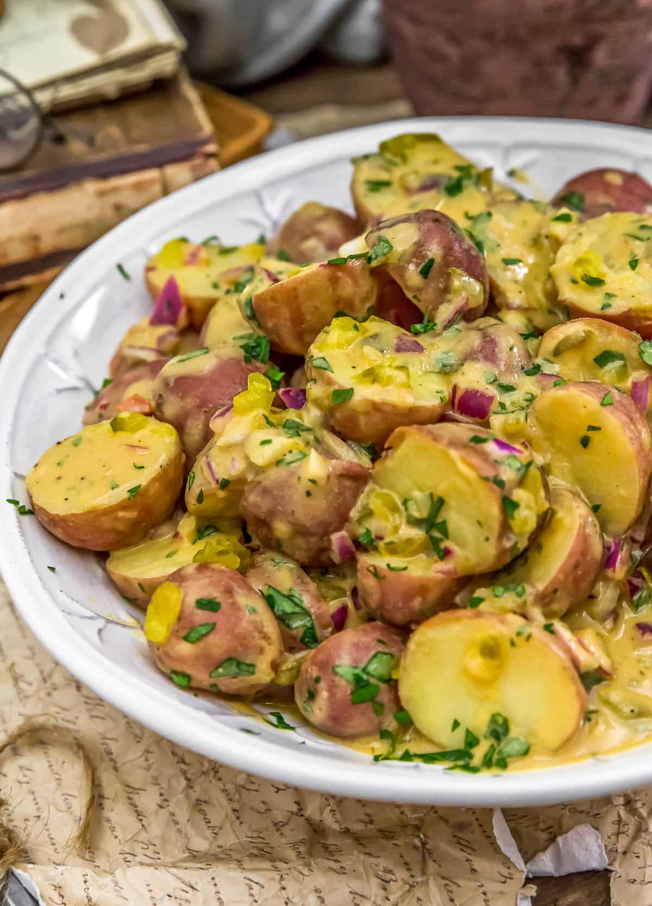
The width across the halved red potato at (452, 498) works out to 5 cm.
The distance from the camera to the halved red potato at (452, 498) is 39 cm.
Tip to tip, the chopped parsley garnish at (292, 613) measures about 2 cm.
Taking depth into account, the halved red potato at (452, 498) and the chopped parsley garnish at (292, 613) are 6 cm apart.
